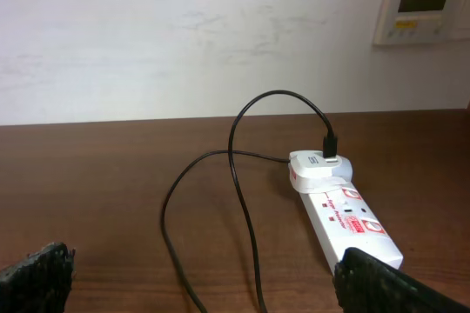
<question>My fingers vs the white adapter: how far apart, left to right? Tell me briefly.</question>
<answer>About 0.144 m to the right, I think.</answer>
<question>would 0.09 m of forward travel leave the gripper short of the white adapter
Yes or no?</question>
<answer>yes</answer>
